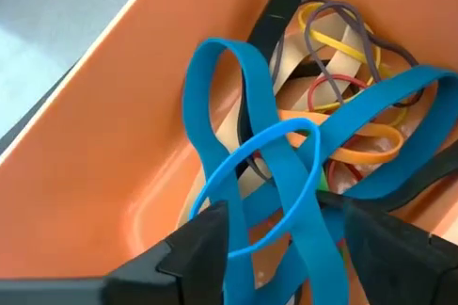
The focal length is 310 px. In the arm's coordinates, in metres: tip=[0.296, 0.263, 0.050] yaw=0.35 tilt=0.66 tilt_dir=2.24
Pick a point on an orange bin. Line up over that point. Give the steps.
Orange bin: at (80, 197)
Spot straight below the gripper: (288, 210)
Offset right in the picture ≈ -0.105 m
Offset up in the picture ≈ 0.010 m
Picture right, in the arm's axes = (cos(yaw), sin(yaw)) = (cos(0.35), sin(0.35)) = (0.939, 0.343)
Picture up, in the arm's axes = (-sin(yaw), cos(yaw)) = (-0.343, 0.939)
Move = offset right × picture right + offset up × picture up = -0.105 × (0.939, 0.343) + 0.010 × (-0.343, 0.939) = (-0.102, -0.027) m
Goal = tip + move = (0.296, 0.263) + (-0.102, -0.027) = (0.194, 0.236) m
Distance to move = √((-0.102)² + (-0.027)²) = 0.106 m
Lined up before moving (within 0.02 m)? 0.106 ≥ 0.02, so no
